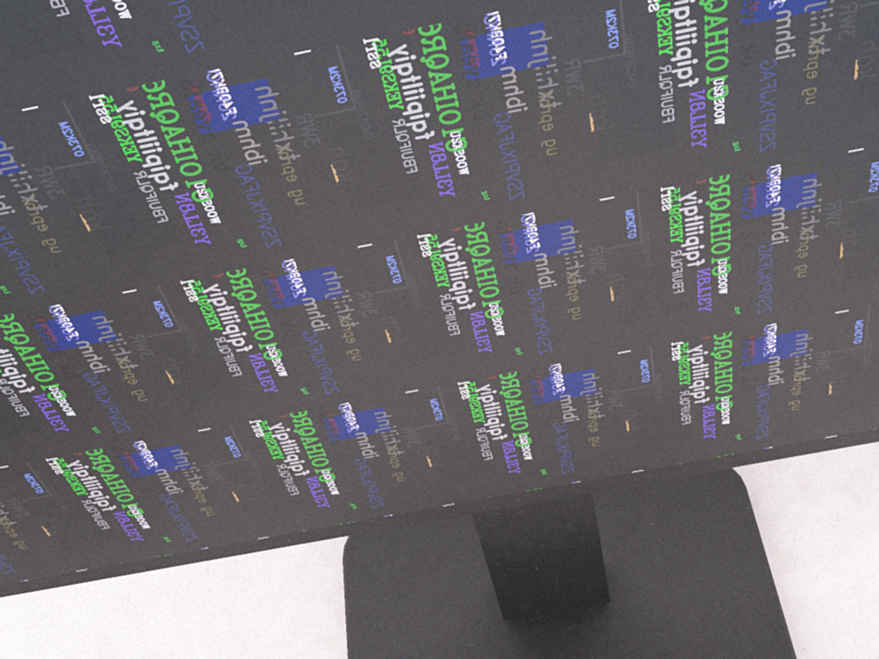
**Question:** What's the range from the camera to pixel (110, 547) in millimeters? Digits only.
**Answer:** 567

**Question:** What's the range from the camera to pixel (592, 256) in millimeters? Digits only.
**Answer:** 457

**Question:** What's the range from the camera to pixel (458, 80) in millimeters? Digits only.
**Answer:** 393

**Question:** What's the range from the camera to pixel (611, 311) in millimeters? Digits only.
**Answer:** 480

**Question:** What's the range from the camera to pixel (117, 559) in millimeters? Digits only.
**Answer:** 575

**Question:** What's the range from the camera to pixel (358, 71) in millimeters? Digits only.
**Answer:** 387

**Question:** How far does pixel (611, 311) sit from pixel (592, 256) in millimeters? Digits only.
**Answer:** 32

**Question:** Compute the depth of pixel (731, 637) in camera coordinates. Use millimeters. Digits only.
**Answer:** 643

